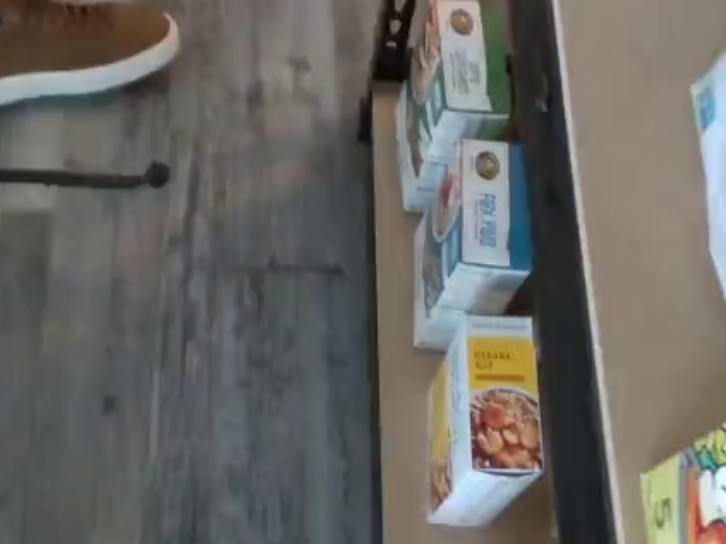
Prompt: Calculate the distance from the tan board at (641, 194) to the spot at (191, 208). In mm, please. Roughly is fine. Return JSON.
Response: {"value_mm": 858}

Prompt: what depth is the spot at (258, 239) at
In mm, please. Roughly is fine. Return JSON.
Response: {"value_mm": 1177}

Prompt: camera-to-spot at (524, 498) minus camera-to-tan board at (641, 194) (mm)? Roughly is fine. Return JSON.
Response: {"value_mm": 611}

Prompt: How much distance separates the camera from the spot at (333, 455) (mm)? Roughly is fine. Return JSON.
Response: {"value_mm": 1075}

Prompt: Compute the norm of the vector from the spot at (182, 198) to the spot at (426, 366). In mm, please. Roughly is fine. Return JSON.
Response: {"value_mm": 355}

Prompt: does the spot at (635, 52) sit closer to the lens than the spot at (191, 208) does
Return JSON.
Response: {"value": true}

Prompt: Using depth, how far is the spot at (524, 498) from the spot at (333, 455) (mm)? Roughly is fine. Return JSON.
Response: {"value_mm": 205}

